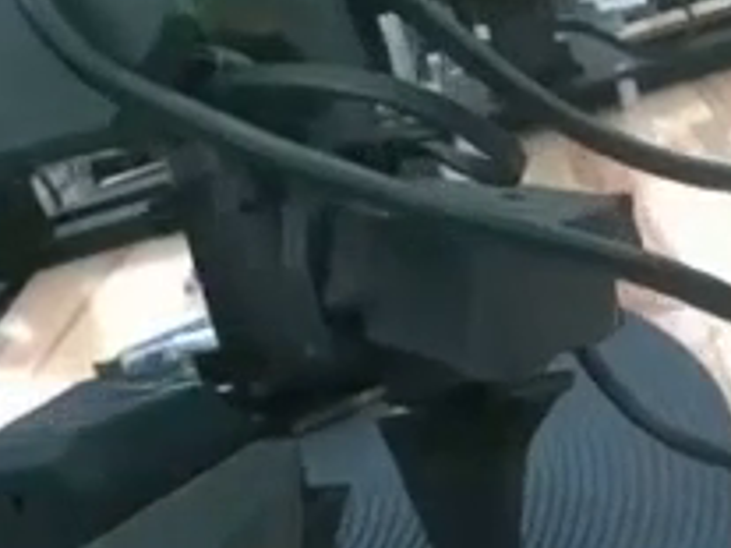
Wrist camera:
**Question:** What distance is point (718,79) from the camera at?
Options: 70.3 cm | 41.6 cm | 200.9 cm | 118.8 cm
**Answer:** 70.3 cm

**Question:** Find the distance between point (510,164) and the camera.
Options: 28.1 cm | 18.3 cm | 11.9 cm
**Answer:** 28.1 cm

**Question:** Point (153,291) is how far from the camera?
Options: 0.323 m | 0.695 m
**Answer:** 0.695 m

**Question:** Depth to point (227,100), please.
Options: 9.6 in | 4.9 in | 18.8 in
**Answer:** 9.6 in

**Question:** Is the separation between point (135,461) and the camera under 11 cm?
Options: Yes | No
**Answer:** No

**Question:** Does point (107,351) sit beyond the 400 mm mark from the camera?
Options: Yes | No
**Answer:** Yes

